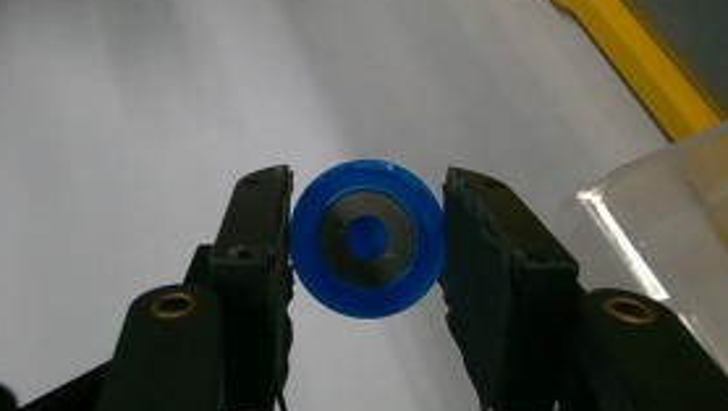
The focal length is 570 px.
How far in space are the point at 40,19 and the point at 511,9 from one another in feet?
0.815

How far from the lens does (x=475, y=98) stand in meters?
0.257

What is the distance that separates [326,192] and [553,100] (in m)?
0.192

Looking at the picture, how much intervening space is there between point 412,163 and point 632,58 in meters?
0.097

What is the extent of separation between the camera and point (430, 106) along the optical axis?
10.11 inches

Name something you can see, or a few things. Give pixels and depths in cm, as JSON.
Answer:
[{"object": "blue disc", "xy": [365, 239], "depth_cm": 8.9}]

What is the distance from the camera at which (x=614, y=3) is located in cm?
24.4

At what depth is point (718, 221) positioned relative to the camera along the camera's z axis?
22.2 centimetres

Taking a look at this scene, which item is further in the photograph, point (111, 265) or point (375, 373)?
point (111, 265)

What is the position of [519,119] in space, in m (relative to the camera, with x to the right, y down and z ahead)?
(0.067, -0.038, 0.252)

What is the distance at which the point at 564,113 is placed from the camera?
25.2cm

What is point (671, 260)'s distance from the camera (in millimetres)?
225

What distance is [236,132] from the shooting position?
256mm

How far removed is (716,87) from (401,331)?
0.475 ft

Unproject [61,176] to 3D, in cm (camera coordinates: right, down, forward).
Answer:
(-14.1, -1.3, 25.2)

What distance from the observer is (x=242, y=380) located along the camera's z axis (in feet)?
0.234

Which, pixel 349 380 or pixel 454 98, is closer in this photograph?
pixel 349 380

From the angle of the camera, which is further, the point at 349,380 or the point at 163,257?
the point at 163,257
